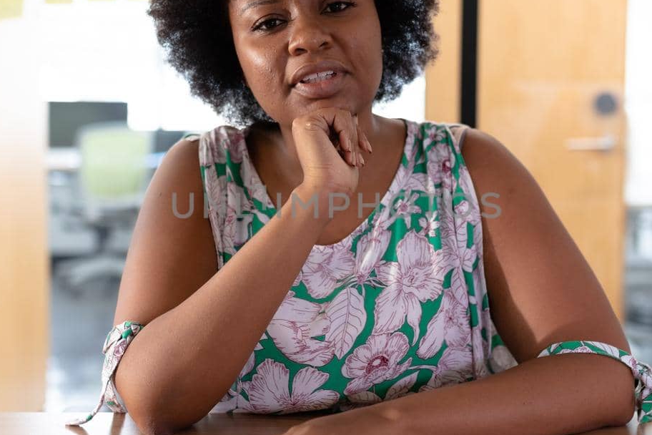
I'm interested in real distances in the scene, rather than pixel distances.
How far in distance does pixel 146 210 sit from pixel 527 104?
1624 mm

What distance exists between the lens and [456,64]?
2601 millimetres

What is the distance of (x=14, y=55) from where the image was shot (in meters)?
2.72

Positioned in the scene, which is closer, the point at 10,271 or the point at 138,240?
the point at 138,240

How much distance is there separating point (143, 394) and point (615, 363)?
0.54 m

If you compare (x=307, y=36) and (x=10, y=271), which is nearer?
(x=307, y=36)

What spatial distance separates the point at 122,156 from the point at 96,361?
0.97m

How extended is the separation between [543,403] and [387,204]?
0.43m

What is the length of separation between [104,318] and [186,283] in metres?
3.33

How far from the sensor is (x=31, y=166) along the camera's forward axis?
278cm

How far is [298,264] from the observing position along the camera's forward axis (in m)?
1.10

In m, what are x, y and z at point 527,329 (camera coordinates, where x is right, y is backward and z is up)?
(0.27, -1.19, -0.15)

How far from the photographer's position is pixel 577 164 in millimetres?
2620

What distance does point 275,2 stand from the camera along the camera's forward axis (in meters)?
1.24

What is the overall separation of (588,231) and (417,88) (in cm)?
65

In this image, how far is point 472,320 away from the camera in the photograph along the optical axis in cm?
130

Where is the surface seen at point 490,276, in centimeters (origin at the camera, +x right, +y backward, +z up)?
(23, -128, -8)

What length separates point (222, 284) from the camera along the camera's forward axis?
3.46 feet

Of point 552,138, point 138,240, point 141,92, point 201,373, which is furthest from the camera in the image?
point 141,92

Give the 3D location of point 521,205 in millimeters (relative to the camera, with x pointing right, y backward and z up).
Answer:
(277, -1273, 17)

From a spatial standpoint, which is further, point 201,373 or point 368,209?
point 368,209

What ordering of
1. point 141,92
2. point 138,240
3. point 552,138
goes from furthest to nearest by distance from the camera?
1. point 141,92
2. point 552,138
3. point 138,240

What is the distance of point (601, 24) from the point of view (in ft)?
8.46
